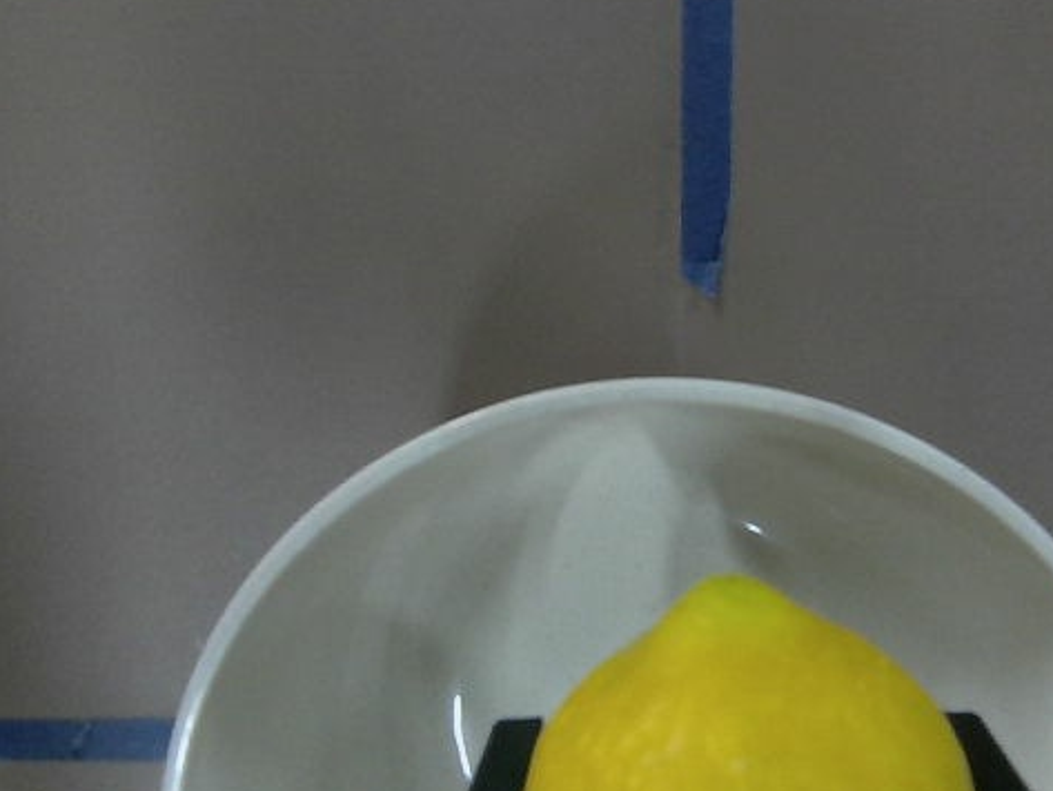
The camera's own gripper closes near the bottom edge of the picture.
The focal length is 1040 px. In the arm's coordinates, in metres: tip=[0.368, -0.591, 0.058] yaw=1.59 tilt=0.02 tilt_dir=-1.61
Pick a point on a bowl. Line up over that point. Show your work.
Bowl: pixel (446, 593)
Going straight down, the gripper lands at: (717, 628)
Offset right in the image ≈ -0.055 m
Offset up in the image ≈ 0.013 m
Image right, in the arm's axes = (cos(yaw), sin(yaw)) = (cos(1.59), sin(1.59)) = (-0.019, 1.000)
Image up, in the arm's axes = (-sin(yaw), cos(yaw)) = (-1.000, -0.019)
Move = offset right × image right + offset up × image up = -0.055 × (-0.019, 1.000) + 0.013 × (-1.000, -0.019) = (-0.012, -0.055) m
Goal = tip + move = (0.368, -0.591) + (-0.012, -0.055) = (0.356, -0.646) m
Length of the move = √((-0.012)² + (-0.055)²) = 0.056 m
Lined up before the move (within 0.02 m)? 0.056 ≥ 0.02, so no
